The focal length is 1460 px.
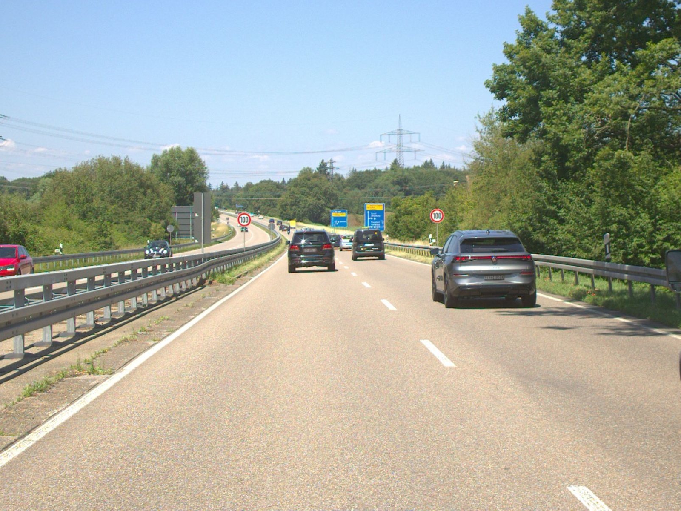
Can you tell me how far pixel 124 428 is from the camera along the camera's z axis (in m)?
11.5

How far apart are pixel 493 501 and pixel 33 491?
2.72m

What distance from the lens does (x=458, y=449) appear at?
10330 mm

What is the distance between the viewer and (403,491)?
8.68 metres

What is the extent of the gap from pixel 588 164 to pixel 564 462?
40.1 m

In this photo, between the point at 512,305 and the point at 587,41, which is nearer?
the point at 512,305

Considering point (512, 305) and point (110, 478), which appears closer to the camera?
point (110, 478)

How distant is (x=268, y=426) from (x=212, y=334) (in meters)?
10.3

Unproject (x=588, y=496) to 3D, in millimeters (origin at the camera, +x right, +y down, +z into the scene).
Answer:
(1435, 1389, 8468)

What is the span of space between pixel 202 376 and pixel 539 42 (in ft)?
138

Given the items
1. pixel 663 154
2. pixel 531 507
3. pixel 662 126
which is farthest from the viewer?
pixel 662 126

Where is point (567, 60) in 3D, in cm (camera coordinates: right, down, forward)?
(805, -686, 5176)

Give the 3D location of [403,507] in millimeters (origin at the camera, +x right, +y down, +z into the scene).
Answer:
(352, 1395, 8144)

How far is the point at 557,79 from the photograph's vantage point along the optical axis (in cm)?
5235

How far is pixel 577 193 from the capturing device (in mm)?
50403

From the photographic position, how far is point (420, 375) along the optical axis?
15585 mm

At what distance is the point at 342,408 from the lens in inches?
499

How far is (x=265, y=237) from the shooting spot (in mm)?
77750

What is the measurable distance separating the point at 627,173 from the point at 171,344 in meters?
30.8

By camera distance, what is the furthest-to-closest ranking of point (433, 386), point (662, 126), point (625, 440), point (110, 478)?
point (662, 126), point (433, 386), point (625, 440), point (110, 478)

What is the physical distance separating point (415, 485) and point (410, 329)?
45.1ft

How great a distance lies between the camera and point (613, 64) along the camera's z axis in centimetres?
5224

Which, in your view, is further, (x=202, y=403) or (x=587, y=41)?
(x=587, y=41)
